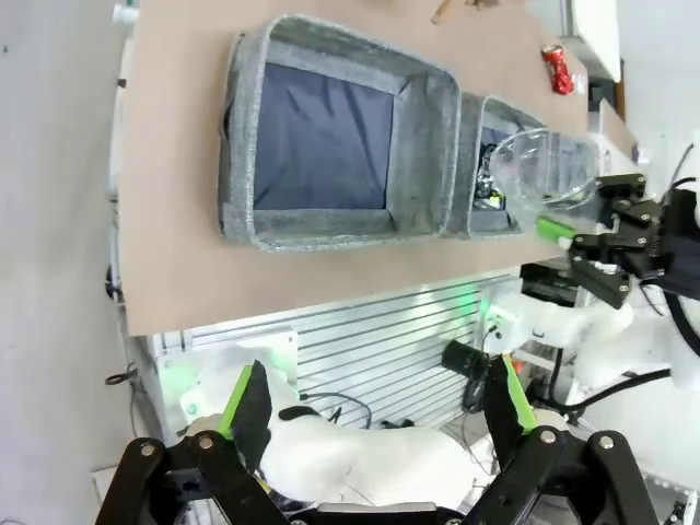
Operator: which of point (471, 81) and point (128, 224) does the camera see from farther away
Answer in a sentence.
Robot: Point (471, 81) is farther.
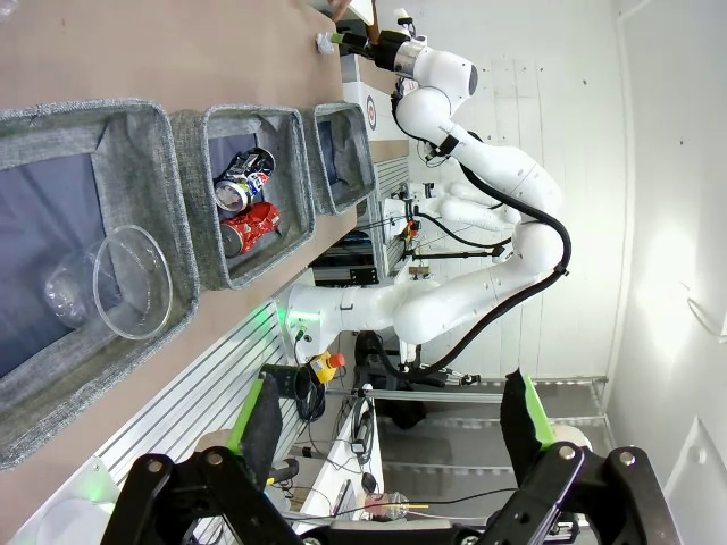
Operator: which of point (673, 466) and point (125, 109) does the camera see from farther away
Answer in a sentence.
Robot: Point (673, 466) is farther.
